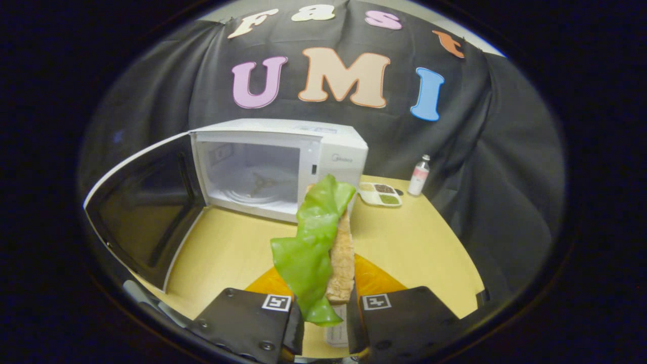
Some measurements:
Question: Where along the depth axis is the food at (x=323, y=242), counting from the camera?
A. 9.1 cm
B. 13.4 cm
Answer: A.

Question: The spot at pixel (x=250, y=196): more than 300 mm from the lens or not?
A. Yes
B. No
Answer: A.

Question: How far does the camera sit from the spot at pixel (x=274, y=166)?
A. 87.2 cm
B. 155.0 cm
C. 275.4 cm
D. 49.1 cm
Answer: D.

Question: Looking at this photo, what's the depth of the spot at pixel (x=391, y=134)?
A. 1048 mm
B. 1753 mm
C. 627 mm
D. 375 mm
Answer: C.

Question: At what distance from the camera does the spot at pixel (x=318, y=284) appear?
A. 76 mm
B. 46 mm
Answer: A.

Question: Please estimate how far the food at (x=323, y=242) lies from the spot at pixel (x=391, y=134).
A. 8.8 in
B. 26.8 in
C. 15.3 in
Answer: B.

